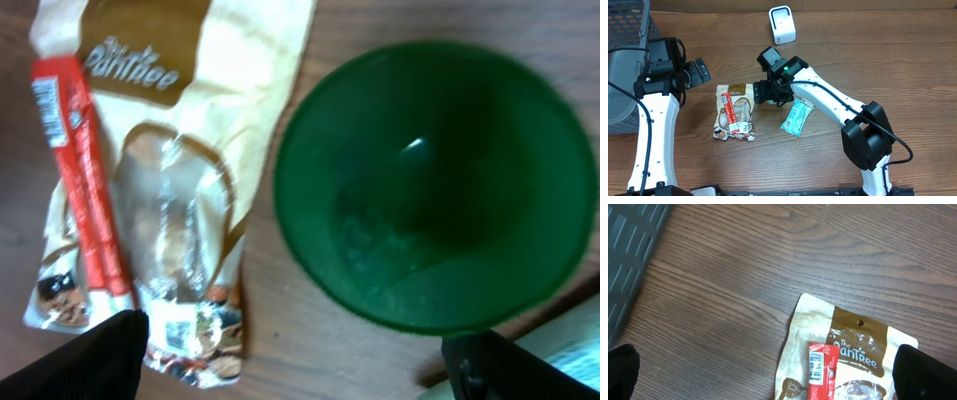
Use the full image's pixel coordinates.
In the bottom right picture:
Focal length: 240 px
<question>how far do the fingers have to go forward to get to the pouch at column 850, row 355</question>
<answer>roughly 0.129m</answer>
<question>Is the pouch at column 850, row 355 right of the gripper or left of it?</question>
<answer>right</answer>
